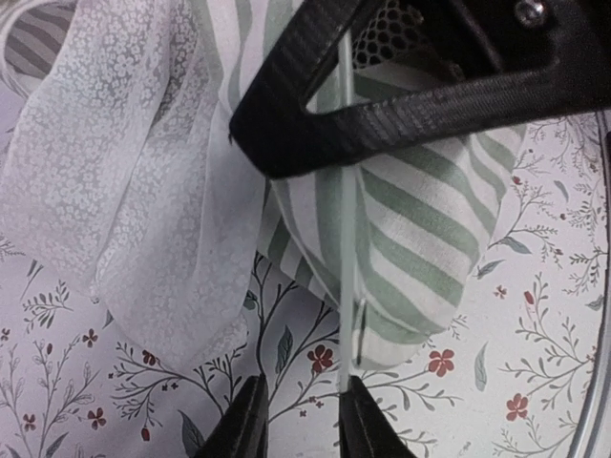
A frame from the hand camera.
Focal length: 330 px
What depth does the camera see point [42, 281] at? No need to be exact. 0.20m
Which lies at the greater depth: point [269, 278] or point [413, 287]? point [269, 278]
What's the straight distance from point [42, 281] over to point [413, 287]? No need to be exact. 0.27m
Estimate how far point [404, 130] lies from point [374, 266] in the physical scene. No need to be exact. 0.04m
